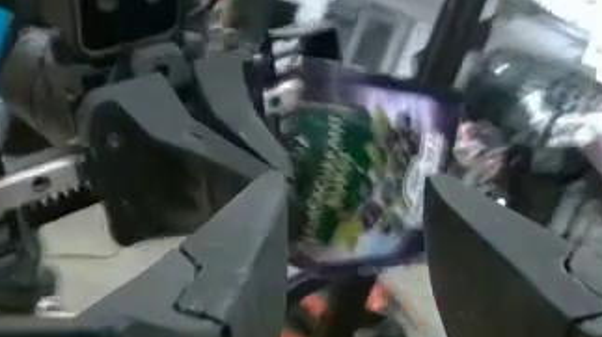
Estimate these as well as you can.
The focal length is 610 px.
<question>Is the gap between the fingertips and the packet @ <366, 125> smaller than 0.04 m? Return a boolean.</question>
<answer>false</answer>
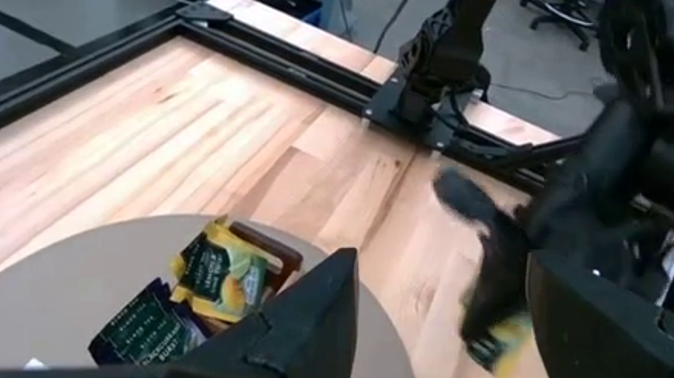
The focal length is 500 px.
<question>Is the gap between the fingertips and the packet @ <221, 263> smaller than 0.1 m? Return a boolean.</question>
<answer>false</answer>
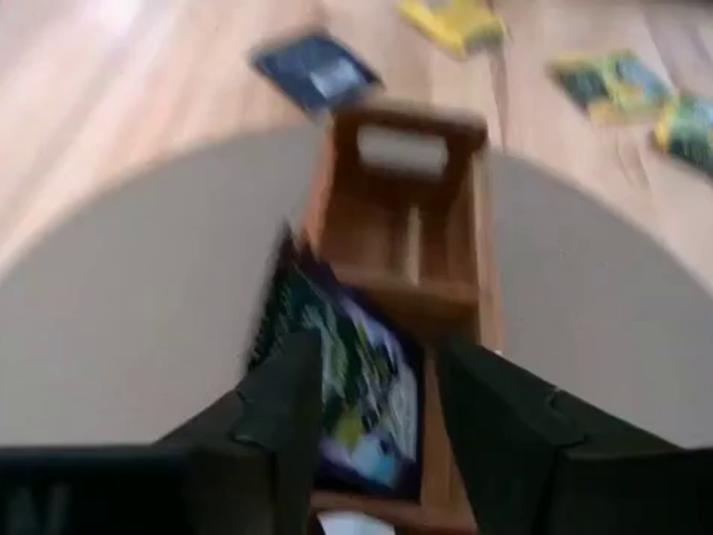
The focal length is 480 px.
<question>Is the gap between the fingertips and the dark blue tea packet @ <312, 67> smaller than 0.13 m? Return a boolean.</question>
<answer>false</answer>
